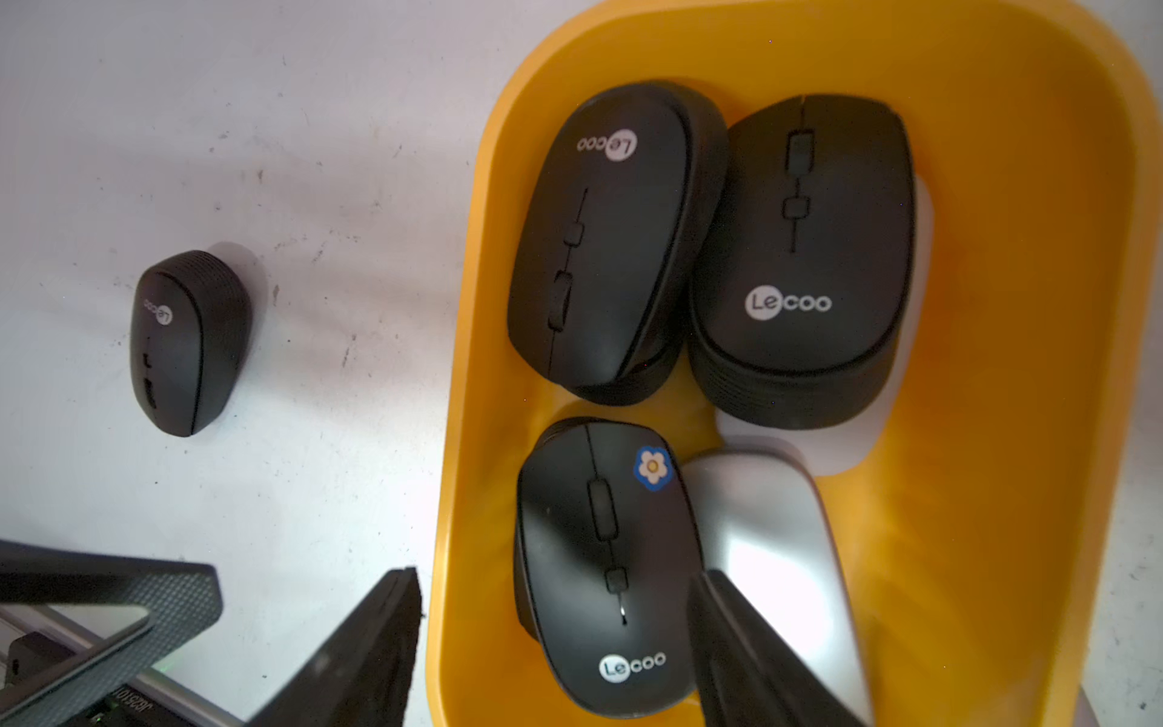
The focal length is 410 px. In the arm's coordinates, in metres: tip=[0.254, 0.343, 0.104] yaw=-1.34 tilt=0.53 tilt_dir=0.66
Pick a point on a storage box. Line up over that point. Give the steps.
Storage box: at (1007, 440)
Where the gripper would land: (594, 533)
Error right in the image ≈ 0.113 m
Error up in the image ≈ 0.032 m
Image right, in the arm's axes = (cos(yaw), sin(yaw)) = (cos(-1.34), sin(-1.34)) = (0.229, -0.973)
Image up, in the arm's axes = (-sin(yaw), cos(yaw)) = (0.973, 0.229)
Move = error right × image right + error up × image up = 0.113 × (0.229, -0.973) + 0.032 × (0.973, 0.229) = (0.057, -0.103) m
Target = tip + move = (0.254, 0.343) + (0.057, -0.103) = (0.311, 0.240) m
Length of the move = √(0.057² + (-0.103)²) = 0.118 m
Lined up to begin with (within 0.02 m)? 0.118 ≥ 0.02, so no
